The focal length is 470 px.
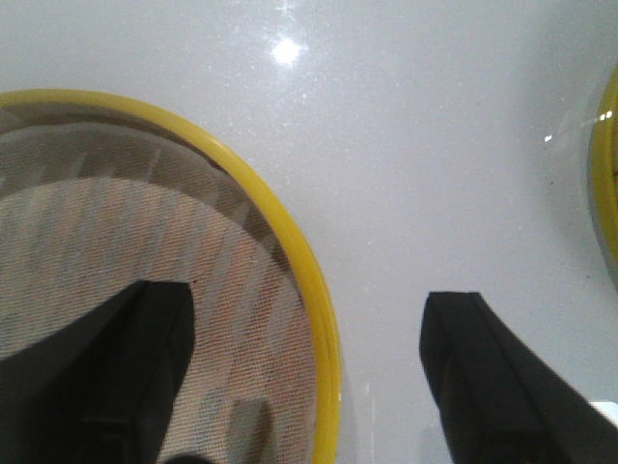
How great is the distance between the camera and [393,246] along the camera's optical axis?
23.1 centimetres

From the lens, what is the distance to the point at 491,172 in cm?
23.5

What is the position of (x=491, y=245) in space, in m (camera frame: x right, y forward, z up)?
(0.088, 0.229, -0.017)

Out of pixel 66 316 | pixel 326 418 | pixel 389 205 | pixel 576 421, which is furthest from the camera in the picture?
pixel 389 205

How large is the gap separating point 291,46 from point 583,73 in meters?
0.149

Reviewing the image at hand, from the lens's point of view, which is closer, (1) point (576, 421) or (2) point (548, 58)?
(1) point (576, 421)

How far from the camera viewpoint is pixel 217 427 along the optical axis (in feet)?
0.635

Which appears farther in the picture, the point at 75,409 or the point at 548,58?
the point at 548,58

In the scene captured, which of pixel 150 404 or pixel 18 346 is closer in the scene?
pixel 150 404

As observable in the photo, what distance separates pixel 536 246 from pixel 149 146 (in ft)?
0.611

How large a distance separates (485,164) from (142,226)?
166 millimetres

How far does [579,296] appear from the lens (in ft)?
0.732

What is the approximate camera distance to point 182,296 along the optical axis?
0.345ft

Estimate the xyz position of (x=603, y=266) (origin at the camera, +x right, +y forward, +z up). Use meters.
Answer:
(0.138, 0.225, -0.026)

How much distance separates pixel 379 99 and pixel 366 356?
128mm

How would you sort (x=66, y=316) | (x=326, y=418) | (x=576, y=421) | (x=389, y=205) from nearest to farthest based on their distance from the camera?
1. (x=576, y=421)
2. (x=326, y=418)
3. (x=66, y=316)
4. (x=389, y=205)

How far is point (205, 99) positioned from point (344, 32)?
3.20 inches

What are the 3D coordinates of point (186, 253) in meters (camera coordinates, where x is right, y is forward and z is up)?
(-0.054, 0.208, -0.019)

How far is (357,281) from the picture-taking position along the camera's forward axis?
0.229 m

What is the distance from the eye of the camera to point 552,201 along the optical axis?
0.757 feet

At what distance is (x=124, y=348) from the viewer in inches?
3.43

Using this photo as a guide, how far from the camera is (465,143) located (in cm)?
23.8

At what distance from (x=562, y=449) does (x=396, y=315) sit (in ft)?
0.529
